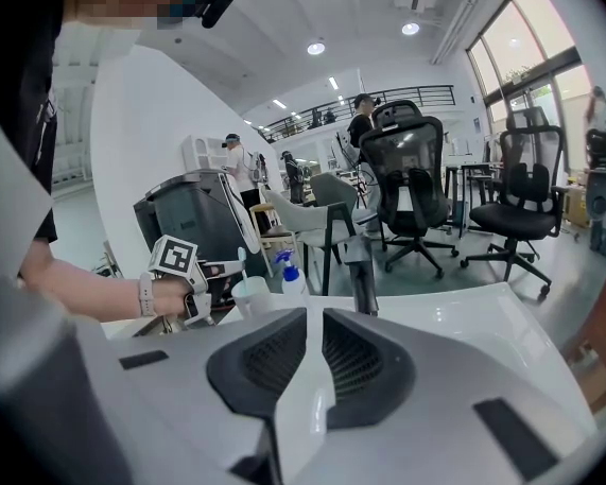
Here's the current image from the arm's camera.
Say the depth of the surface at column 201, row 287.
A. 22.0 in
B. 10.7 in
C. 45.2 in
B. 10.7 in
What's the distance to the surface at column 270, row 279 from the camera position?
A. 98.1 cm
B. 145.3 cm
B. 145.3 cm
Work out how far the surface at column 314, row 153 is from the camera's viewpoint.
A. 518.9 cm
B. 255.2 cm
A. 518.9 cm
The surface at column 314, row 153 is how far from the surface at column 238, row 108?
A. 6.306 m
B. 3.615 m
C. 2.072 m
B. 3.615 m
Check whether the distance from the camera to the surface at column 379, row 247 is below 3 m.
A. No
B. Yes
B. Yes
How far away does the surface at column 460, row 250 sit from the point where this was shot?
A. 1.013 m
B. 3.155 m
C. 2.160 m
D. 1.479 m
A. 1.013 m
